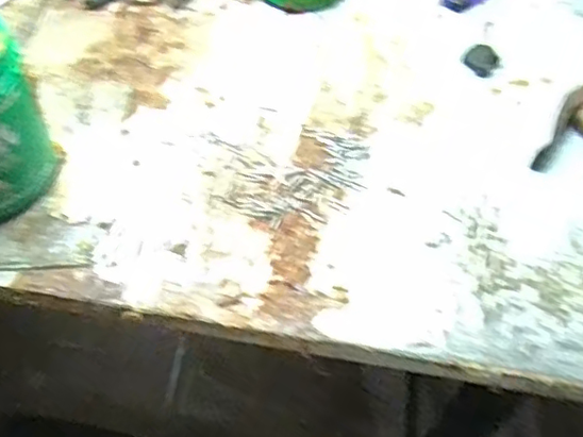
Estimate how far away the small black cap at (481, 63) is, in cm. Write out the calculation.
Edges: (468, 49), (493, 73)
Actual size ≈ 2.9 cm
Apparent size = √((493 - 468)² + (73 - 49)²) = 35 px
Focal length ≈ 630 px
Distance = focal length × actual size / apparent size = 630 × 2.9 / 35 = 52.2 cm
